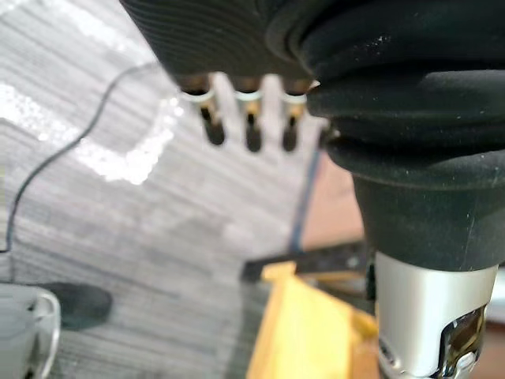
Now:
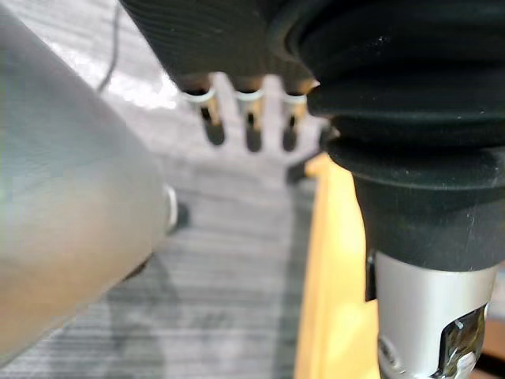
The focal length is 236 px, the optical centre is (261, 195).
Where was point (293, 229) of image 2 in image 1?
[238, 339]
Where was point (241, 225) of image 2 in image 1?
[175, 327]
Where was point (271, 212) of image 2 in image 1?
[216, 313]
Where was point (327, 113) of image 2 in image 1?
on the gripper
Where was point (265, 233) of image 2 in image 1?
[202, 340]
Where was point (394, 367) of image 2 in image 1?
on the gripper
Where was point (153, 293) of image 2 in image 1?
out of view
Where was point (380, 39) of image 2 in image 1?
on the gripper
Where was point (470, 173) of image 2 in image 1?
on the gripper
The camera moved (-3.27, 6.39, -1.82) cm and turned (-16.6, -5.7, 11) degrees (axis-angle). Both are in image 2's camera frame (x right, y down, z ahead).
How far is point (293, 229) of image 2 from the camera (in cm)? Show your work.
Same point in image 1: (238, 339)
Lens distortion: small
With the camera's turn undone = (238, 339) rotated by (16.6, 5.7, -11) degrees = (281, 257)
Parallax in y = 257 - 229 = 28 px
Pixels from centre = 257 - 195 = 62 px
Depth = (focal length * move down - pixels from centre * move ahead) / parallax = (236 * 6.39 - 62 * (-1.82)) / 28 = (1508.04 - (-112.84)) / 28 = 1620.88 / 28 = 57.9 cm
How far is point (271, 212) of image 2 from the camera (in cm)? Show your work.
Same point in image 1: (216, 313)
Lens distortion: small
With the camera's turn undone = (216, 313) rotated by (16.6, 5.7, -11) degrees = (258, 240)
Parallax in y = 240 - 212 = 28 px
Pixels from centre = 240 - 195 = 45 px
Depth = (focal length * move down - pixels from centre * move ahead) / parallax = (236 * 6.39 - 45 * (-1.82)) / 28 = (1508.04 - (-81.9)) / 28 = 1589.94 / 28 = 56.8 cm
